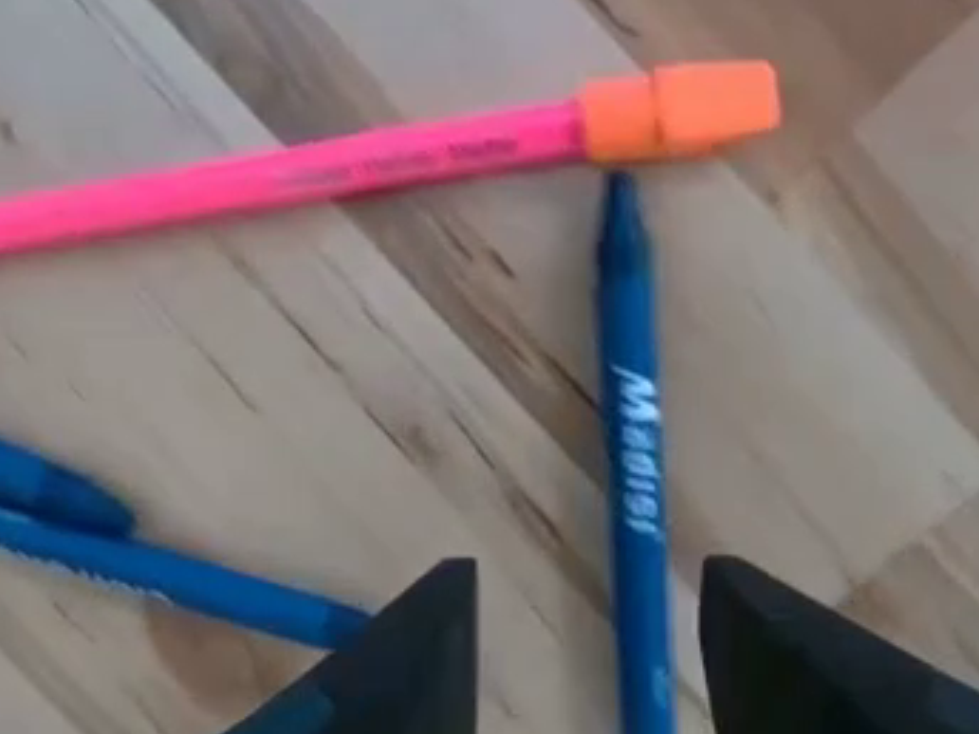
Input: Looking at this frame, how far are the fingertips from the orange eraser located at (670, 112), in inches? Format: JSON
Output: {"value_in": 2.5}
